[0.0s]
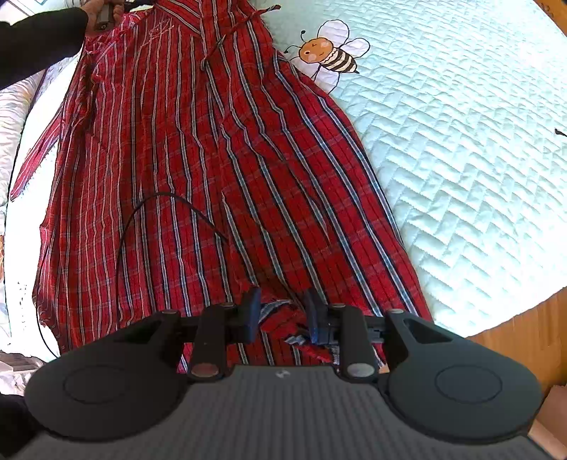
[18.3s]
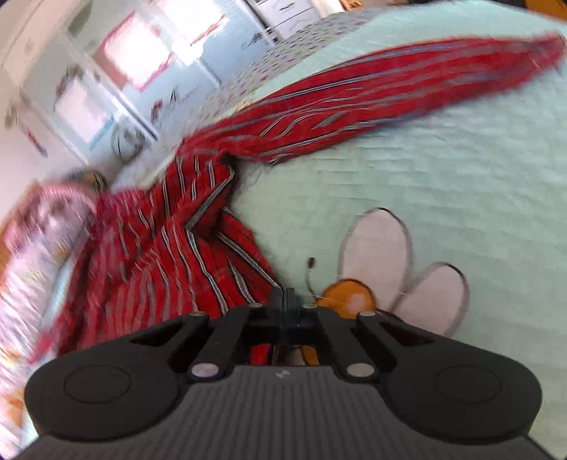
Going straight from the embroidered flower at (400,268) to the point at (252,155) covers 20 centimetres.
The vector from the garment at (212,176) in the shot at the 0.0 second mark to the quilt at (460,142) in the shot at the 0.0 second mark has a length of 27 centimetres.
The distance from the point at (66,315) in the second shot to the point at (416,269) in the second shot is 52 centimetres.
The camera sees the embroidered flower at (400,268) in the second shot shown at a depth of 12 centimetres.
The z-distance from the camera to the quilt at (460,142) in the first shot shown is 22 centimetres.
